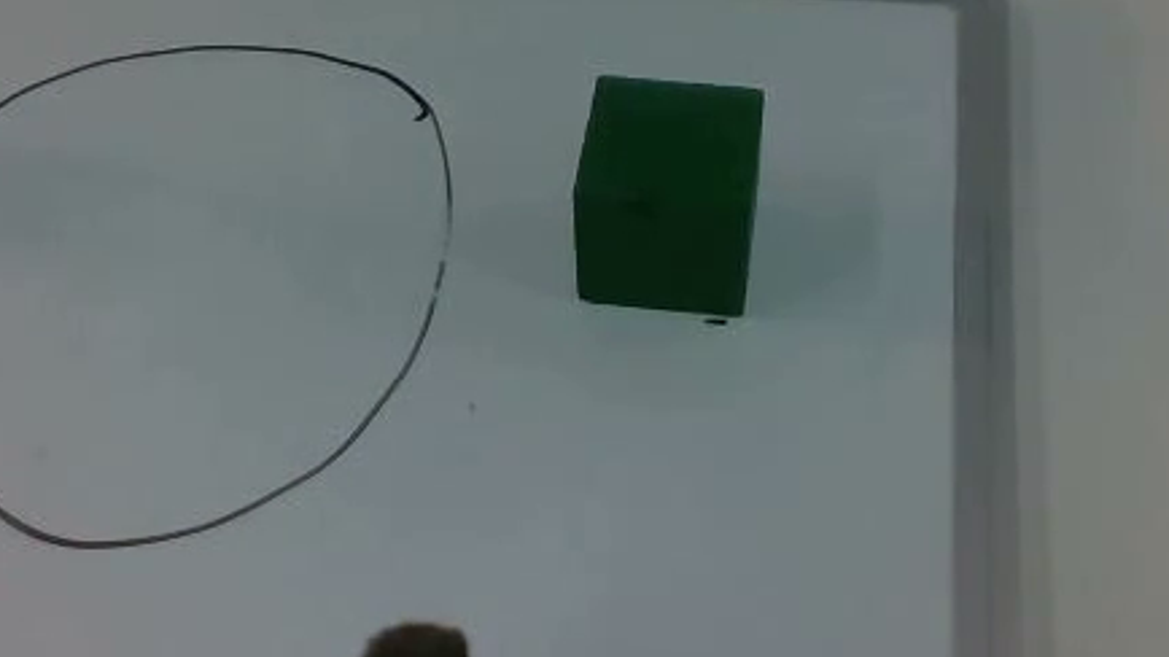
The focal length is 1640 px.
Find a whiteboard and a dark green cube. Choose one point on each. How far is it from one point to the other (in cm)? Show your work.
Whiteboard: at (698, 539), depth ≈ 43.6 cm
Dark green cube: at (663, 197), depth ≈ 45.1 cm
Gap in the image plane ≈ 9.2 cm
Depth gap = 45.1 - 43.6 = 1.5 cm
Distance = sqrt(gap in the image plane^2 + depth gap^2) = sqrt(9.2^2 + 1.5^2) = 9.3 cm
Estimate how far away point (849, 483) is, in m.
0.44
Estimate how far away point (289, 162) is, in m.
0.55
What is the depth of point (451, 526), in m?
0.44
